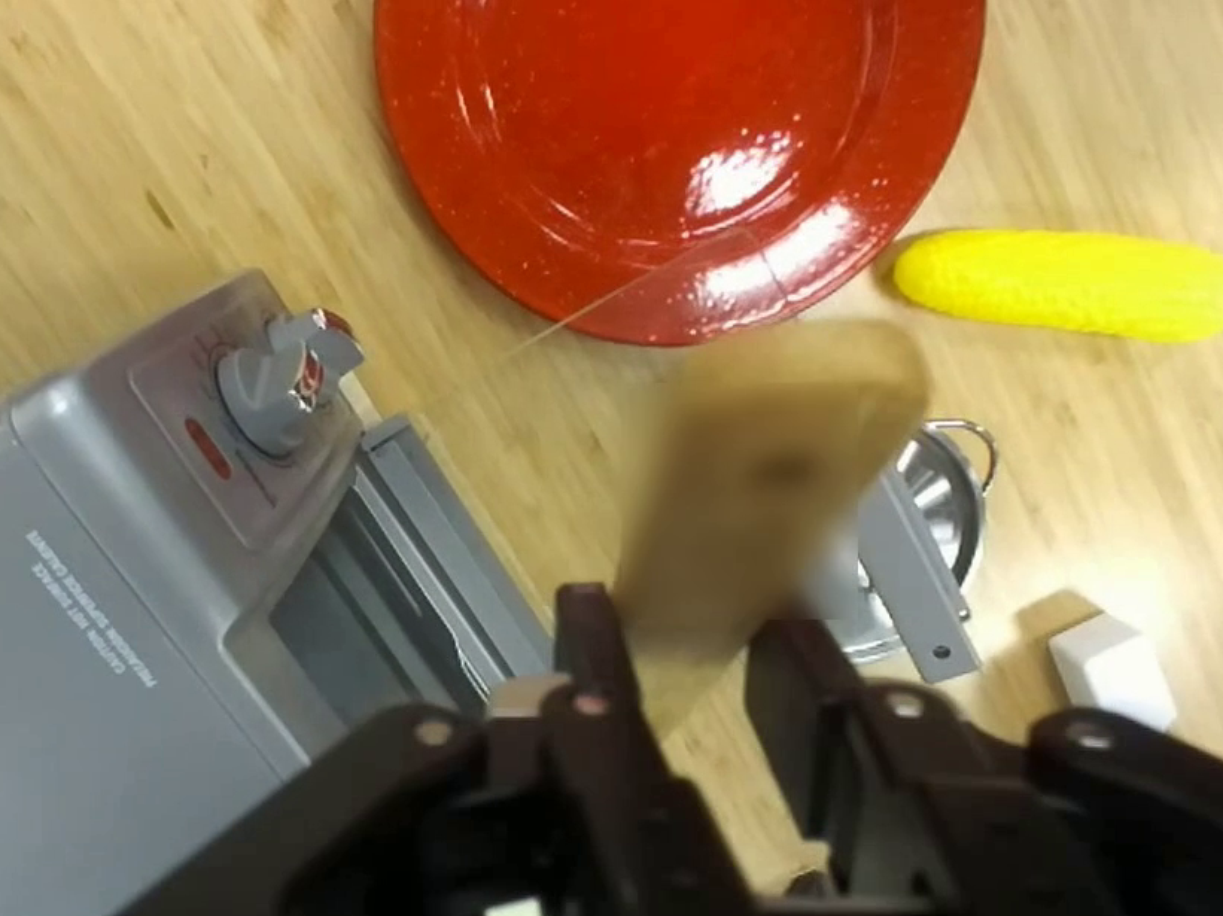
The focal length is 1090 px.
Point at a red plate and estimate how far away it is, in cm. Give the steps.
Pixel: (636, 121)
Endpoints: (404, 165), (942, 165)
Size in the image = 942 − 404 = 538 px
Physical size ≈ 23.6 cm
Distance from the camera = focal length × physical size ÷ size in the image = 1090 × 23.6 ÷ 538 = 47.8 cm
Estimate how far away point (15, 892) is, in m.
0.30
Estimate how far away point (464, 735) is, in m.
0.12
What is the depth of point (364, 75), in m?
0.48
